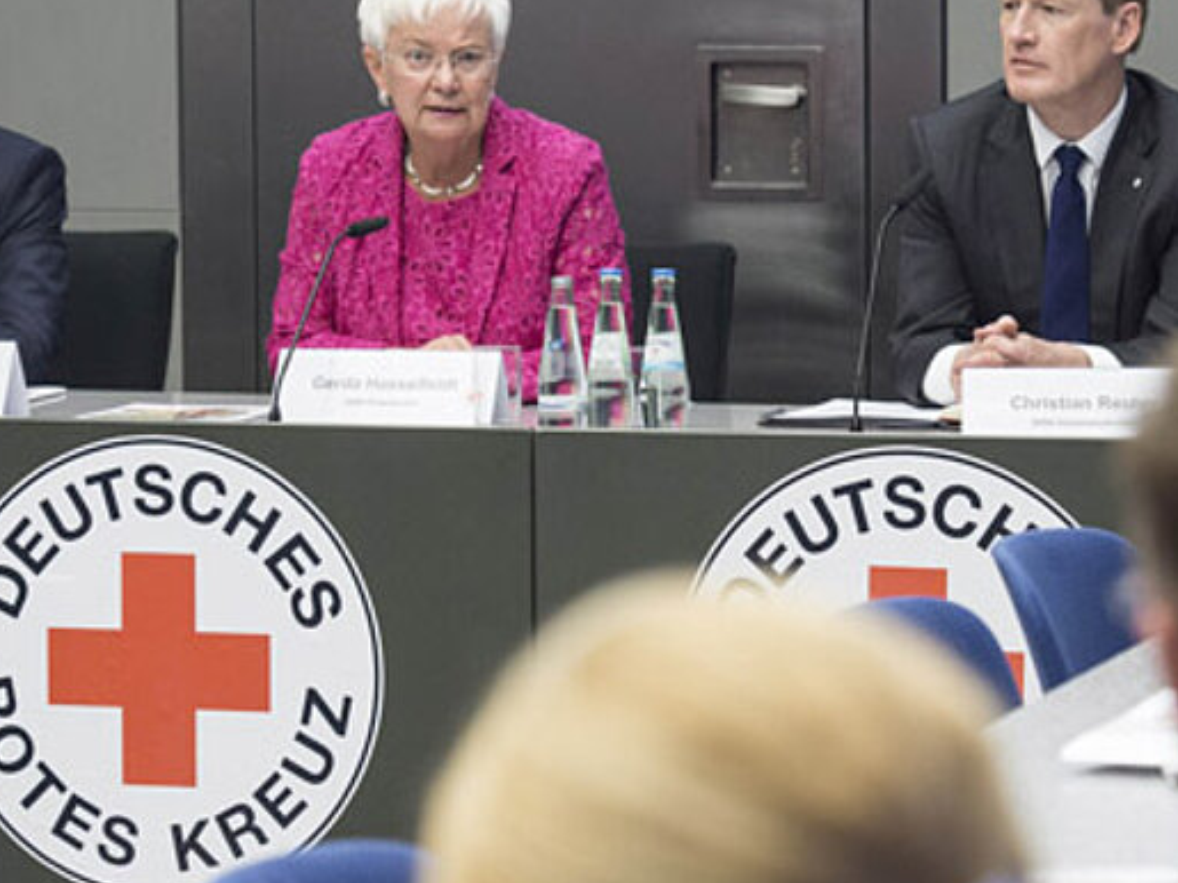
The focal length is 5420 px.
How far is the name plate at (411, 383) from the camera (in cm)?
749.6
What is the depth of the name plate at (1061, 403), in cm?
726.6
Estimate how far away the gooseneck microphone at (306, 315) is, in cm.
760.5
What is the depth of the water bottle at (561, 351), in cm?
762.3
